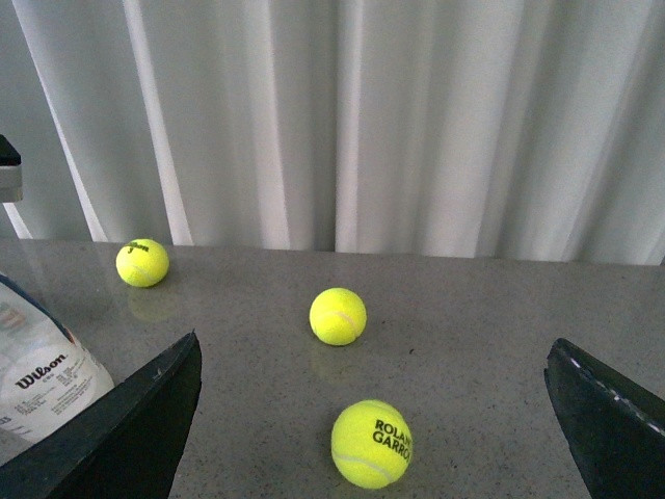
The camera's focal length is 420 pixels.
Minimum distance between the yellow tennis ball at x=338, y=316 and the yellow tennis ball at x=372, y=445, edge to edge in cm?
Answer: 12.2
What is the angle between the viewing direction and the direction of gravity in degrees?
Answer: 60
